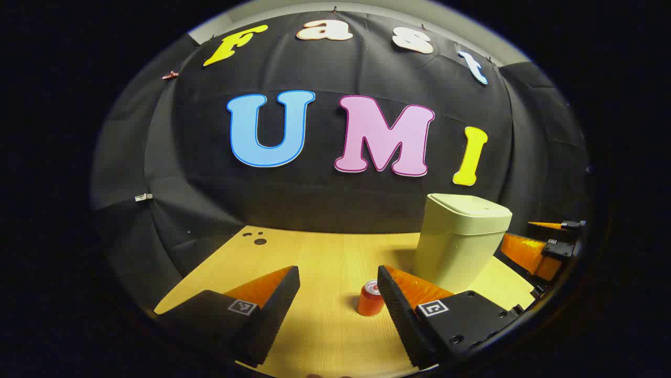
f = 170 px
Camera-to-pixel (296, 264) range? around 50.0 centimeters
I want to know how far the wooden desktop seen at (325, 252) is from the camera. around 59.0 centimeters
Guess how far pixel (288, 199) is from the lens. around 64.4 centimeters
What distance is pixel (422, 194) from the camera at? around 60.2 centimeters
